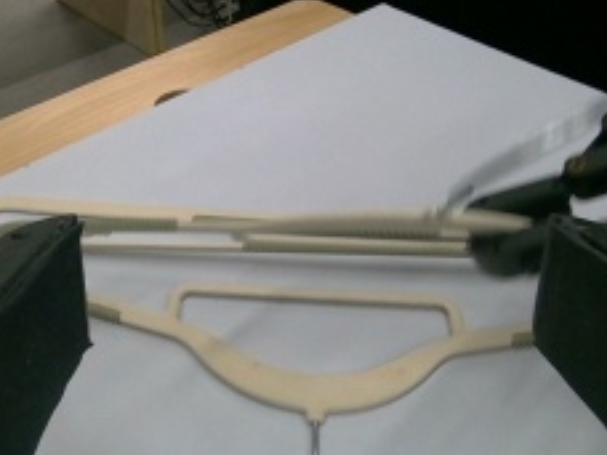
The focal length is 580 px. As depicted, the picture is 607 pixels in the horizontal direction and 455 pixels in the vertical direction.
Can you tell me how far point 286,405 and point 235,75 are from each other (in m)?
0.301

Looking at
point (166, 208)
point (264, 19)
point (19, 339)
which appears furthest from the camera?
point (264, 19)

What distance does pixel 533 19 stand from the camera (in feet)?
3.432

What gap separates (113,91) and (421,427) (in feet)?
1.222

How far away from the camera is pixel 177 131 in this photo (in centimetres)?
41.8

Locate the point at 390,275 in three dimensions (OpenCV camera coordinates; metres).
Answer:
(0.048, 0.027, 0.334)

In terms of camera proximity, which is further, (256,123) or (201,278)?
(256,123)

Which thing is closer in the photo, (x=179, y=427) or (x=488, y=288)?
(x=179, y=427)

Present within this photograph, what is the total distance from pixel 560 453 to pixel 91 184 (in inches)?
11.81

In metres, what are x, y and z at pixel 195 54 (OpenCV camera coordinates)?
(-0.104, -0.166, 0.543)

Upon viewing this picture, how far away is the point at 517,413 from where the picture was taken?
0.917 feet

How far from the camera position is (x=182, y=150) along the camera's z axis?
401 millimetres

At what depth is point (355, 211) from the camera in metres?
0.370

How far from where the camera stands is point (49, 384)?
0.279ft

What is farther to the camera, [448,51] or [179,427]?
[448,51]

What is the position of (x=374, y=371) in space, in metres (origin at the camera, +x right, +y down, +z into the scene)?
(0.033, 0.069, 0.284)

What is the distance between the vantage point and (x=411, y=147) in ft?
1.389

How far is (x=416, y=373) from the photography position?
285 millimetres

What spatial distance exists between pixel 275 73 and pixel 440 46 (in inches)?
6.38

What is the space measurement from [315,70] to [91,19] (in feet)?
5.361

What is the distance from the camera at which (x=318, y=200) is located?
37.4 centimetres

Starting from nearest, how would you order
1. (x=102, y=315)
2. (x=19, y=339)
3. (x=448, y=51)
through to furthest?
1. (x=19, y=339)
2. (x=102, y=315)
3. (x=448, y=51)
